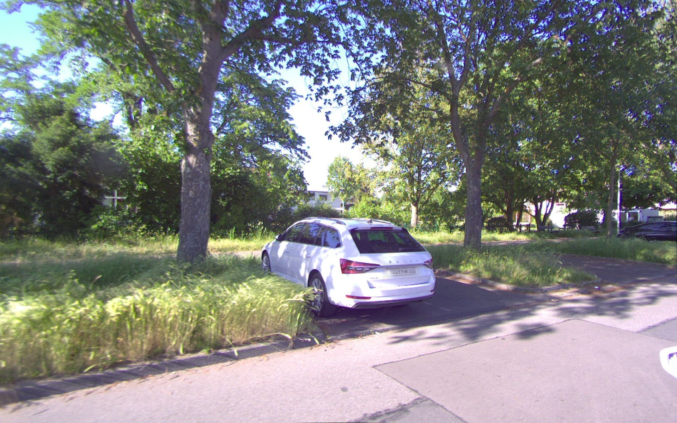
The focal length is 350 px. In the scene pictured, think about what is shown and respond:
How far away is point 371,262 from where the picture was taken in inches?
187

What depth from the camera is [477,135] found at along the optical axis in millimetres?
10119

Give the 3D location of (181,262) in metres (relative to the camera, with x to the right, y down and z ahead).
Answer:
(-2.88, 0.84, 6.25)

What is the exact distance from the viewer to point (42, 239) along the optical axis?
1229 centimetres

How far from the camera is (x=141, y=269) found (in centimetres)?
605

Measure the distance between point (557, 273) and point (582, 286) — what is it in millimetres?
734

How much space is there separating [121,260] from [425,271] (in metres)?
5.35

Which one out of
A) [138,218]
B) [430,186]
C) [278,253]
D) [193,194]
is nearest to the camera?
[193,194]

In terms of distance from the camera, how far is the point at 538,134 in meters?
12.8

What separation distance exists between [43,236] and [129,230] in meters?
2.66

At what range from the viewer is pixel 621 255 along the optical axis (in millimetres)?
13192

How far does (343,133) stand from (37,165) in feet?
37.1

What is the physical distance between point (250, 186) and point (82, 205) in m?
6.49

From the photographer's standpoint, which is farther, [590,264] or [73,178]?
[73,178]

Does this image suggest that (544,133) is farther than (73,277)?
Yes

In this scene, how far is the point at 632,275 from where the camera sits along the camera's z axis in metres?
9.37

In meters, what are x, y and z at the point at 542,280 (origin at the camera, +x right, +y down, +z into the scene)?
(4.66, 1.47, 8.04)

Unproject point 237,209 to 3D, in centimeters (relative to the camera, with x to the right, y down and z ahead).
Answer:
(-467, -18, 1564)

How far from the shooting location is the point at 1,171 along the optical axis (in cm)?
1268

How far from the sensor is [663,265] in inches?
440

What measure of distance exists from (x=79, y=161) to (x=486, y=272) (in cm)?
1411

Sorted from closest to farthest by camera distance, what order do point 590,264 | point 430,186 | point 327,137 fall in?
point 327,137 < point 590,264 < point 430,186

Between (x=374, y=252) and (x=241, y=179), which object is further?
(x=241, y=179)
